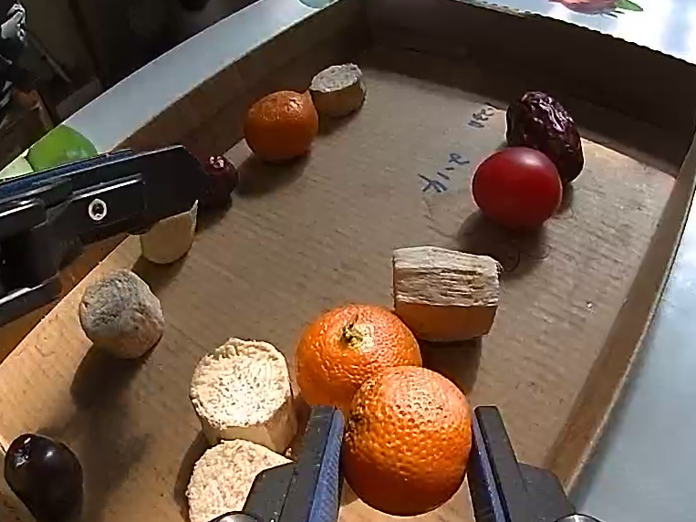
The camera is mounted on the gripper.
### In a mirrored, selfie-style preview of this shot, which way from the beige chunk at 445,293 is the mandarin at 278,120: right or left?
right

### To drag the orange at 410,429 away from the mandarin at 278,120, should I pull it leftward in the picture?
no

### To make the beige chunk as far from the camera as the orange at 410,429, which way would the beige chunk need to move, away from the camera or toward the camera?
toward the camera

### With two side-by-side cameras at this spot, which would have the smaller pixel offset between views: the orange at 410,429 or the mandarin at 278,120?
the mandarin

